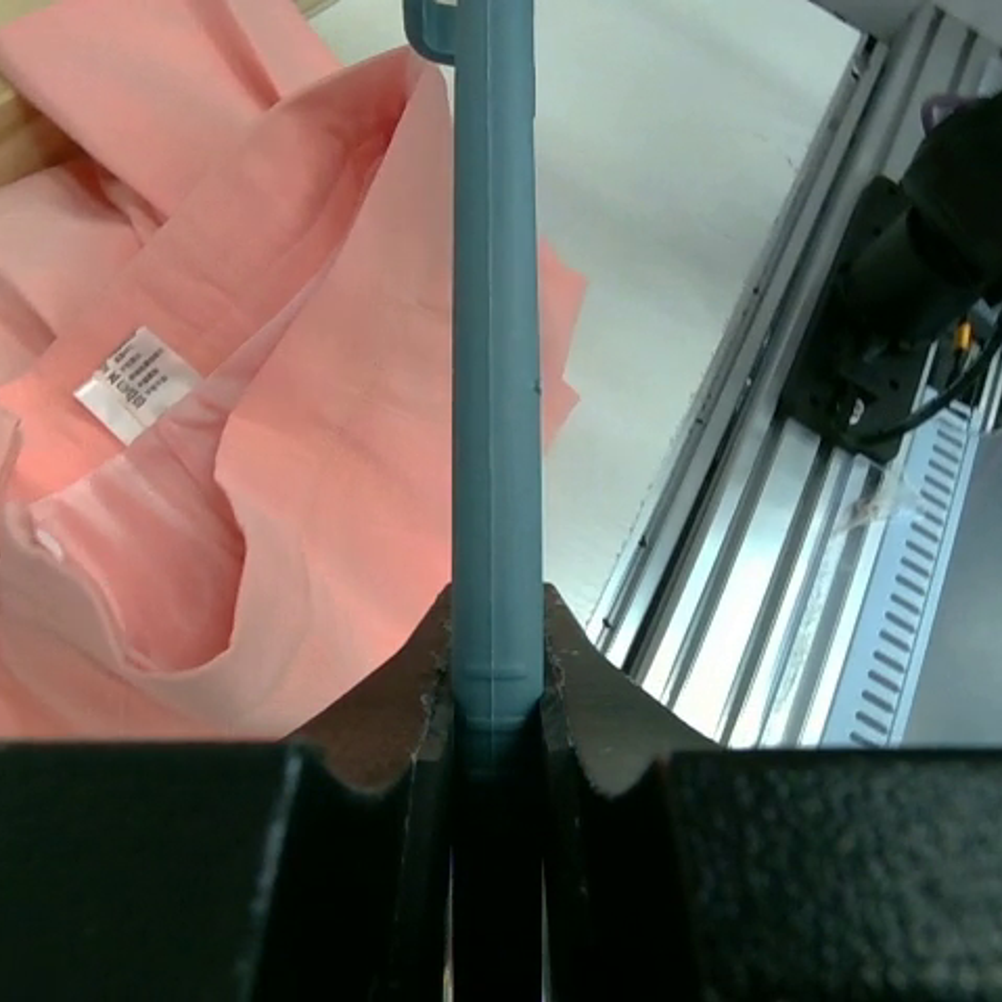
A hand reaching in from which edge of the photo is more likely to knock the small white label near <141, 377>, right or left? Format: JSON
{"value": "left"}
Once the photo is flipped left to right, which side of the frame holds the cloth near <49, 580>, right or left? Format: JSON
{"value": "right"}
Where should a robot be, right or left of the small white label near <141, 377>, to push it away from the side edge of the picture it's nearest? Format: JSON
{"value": "left"}
